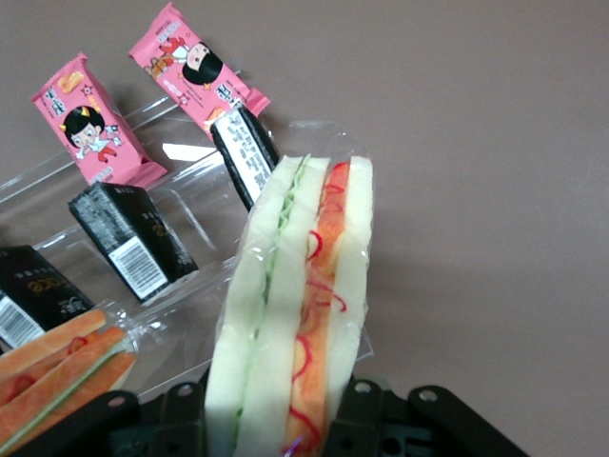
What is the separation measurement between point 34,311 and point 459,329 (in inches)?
13.21

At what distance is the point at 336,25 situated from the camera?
0.343 meters

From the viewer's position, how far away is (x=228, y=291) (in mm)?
128

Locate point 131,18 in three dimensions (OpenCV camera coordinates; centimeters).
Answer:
(-17.1, -20.3, 35.0)

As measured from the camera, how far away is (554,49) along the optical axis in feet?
1.103

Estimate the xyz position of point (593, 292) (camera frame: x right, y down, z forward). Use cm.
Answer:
(26.7, 6.0, 34.0)

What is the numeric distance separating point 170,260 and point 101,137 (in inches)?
5.45

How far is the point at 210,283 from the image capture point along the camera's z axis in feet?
0.712

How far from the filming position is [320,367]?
0.368ft

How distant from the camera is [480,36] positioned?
338 mm

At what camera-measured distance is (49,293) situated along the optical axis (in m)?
0.238

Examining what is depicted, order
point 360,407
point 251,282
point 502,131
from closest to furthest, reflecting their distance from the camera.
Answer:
point 360,407 < point 251,282 < point 502,131

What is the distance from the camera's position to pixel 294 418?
0.103 m

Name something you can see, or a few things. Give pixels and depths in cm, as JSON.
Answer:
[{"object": "sandwich", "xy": [297, 305], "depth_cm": 12.5}]

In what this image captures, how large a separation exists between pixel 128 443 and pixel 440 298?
0.304 meters

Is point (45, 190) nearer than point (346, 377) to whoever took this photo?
No

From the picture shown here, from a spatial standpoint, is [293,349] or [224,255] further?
[224,255]

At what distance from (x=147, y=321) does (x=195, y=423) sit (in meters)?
0.142
